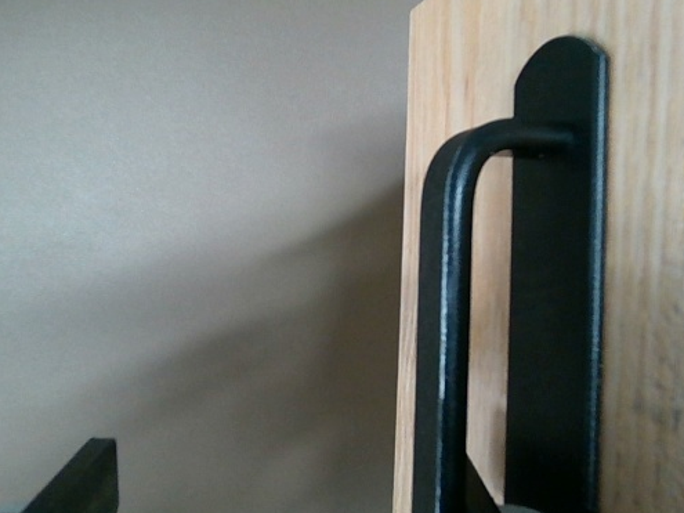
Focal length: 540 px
[INFO] direct distance pixel <120, 339>–the handle bar at <449, 325>: 25 cm
[INFO] depth order pixel <355, 79> vs pixel <35, 239> - farther: Pixel <355, 79>
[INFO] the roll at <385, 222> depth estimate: Roll not visible
